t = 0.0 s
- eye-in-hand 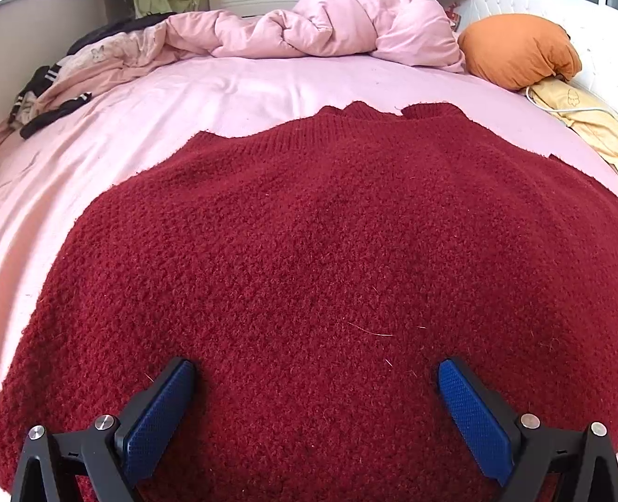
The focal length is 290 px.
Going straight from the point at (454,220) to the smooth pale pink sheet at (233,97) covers 14.1in.
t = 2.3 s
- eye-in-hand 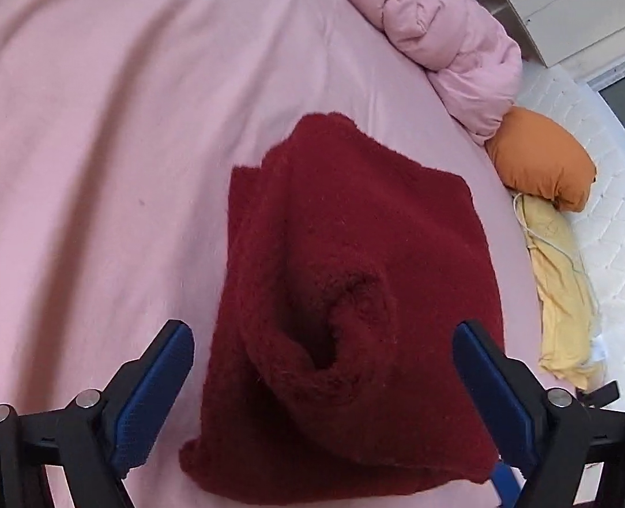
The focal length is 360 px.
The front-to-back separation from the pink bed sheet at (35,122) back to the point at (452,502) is 5.6in.
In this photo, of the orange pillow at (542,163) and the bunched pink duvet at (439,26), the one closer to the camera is the bunched pink duvet.
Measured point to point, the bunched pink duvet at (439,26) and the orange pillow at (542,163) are 18.2in apart.
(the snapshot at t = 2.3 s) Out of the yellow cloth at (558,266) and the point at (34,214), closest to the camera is the point at (34,214).
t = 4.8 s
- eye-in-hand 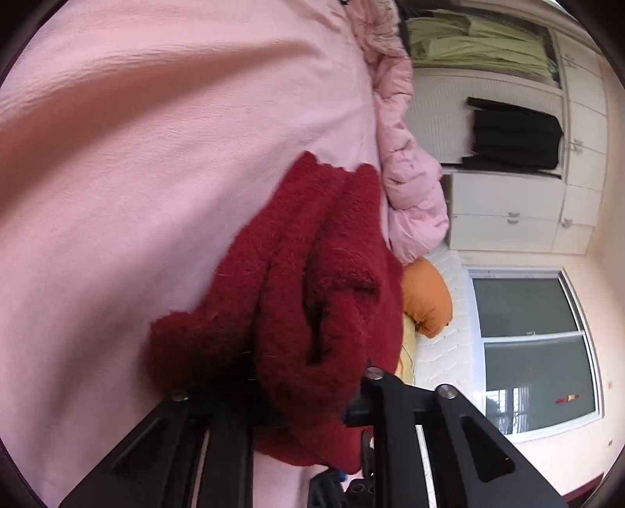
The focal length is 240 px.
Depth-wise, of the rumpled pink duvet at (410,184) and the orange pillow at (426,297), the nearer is the rumpled pink duvet.
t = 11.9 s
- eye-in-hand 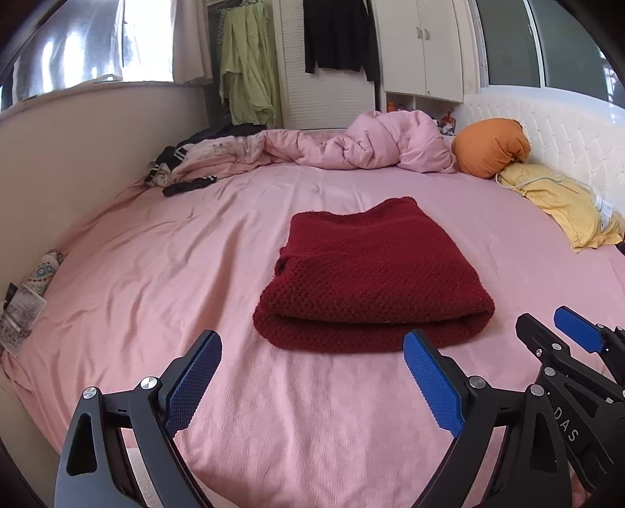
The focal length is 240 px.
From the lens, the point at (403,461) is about 5.5in away.
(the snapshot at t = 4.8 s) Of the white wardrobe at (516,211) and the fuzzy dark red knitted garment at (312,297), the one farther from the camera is the white wardrobe.
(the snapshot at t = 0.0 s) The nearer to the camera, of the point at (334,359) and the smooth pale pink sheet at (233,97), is the point at (334,359).
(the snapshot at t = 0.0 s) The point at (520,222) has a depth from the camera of 5.4in.
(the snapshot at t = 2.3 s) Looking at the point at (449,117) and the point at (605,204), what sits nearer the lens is the point at (449,117).
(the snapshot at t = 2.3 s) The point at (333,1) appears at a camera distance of 20.8in.
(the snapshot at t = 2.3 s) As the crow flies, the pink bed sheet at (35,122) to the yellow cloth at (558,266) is 40.8in.
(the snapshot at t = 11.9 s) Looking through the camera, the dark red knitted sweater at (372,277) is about 9.7in away.
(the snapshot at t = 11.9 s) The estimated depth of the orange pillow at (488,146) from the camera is 26.2in.
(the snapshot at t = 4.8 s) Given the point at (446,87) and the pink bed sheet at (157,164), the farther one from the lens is the point at (446,87).
